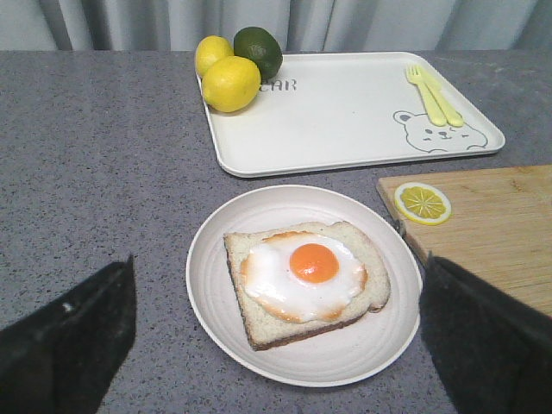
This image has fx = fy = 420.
Prompt: How far off is the point at (31, 351) from whoever took this picture, in cm? Reply in plain English.
Response: The point at (31, 351) sits about 6.6cm away.

Prompt: The point at (254, 122) is less than 80cm from camera, true? True or false?
Response: true

Prompt: How far does the camera sit from the point at (278, 363), in cm? Reply in plain English.
Response: About 31.6cm from the camera.

Prompt: Of the point at (471, 251) and the point at (162, 80), is the latter farther from the camera? True or false?
Response: true

